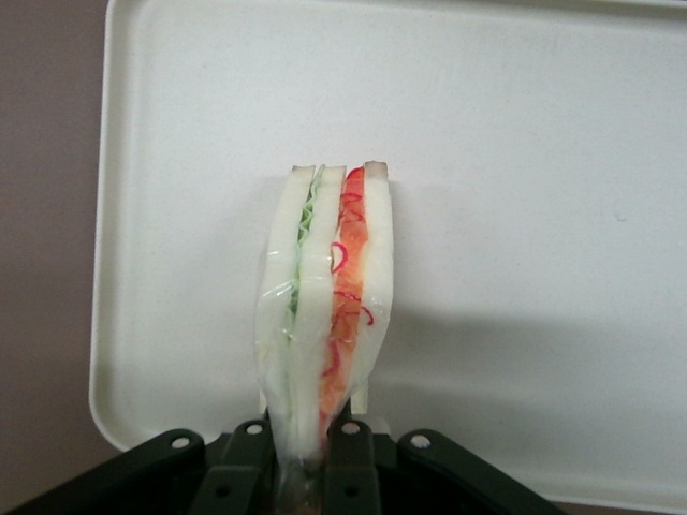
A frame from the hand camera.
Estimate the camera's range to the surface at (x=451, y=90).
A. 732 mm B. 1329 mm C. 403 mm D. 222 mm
D
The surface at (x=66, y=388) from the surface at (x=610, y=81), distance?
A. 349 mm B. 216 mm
A
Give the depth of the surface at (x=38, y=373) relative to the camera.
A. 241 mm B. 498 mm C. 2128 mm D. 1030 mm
A
